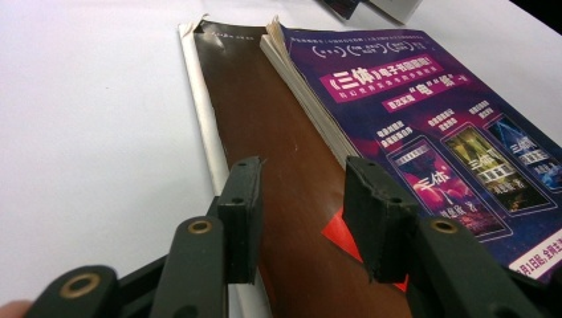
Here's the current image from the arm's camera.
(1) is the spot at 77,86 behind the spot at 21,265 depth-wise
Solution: Yes
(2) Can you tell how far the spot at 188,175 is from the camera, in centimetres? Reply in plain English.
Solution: Somewhere near 14.2 cm.
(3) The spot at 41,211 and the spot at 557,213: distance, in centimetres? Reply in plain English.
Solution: It's about 26.5 cm.
